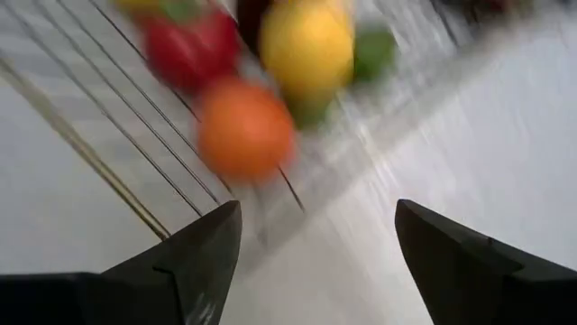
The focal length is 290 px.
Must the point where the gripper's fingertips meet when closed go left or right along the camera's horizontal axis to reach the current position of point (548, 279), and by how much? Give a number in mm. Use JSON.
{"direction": "right", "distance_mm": 35}

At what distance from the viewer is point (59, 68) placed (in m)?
0.260

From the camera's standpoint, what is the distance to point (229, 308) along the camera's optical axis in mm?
261

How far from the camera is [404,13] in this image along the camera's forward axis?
0.263 m

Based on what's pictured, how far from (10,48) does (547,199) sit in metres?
0.506

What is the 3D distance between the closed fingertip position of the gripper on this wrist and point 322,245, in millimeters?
163

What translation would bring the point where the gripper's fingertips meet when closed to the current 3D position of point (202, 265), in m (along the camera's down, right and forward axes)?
(0.006, -0.033, -0.038)

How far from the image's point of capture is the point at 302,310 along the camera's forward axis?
262 mm

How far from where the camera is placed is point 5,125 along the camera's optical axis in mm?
258

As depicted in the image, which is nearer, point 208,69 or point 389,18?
point 208,69

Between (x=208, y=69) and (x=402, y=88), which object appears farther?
(x=402, y=88)

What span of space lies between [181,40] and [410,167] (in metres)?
0.213

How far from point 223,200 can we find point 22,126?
0.192 meters

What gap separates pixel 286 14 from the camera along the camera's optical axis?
18.3 centimetres

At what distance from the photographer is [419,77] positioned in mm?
264

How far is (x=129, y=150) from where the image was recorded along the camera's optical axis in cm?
26.0

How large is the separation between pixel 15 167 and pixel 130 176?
10.2 cm

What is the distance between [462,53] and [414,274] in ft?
0.815

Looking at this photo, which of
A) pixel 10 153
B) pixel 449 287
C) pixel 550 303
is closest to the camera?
pixel 550 303

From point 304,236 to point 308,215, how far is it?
19 millimetres

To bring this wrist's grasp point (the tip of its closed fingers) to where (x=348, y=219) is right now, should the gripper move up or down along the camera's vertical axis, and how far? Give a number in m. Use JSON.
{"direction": "down", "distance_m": 0.031}

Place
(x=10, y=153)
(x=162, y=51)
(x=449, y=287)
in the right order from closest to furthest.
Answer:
1. (x=449, y=287)
2. (x=162, y=51)
3. (x=10, y=153)

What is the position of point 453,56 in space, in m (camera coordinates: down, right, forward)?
(-0.098, 0.146, 0.264)

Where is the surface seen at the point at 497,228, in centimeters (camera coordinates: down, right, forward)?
(5.9, 18.7, 26.5)

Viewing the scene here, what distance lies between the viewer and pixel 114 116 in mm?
259

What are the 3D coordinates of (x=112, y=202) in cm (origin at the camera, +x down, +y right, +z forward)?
(3.4, -16.2, 25.9)
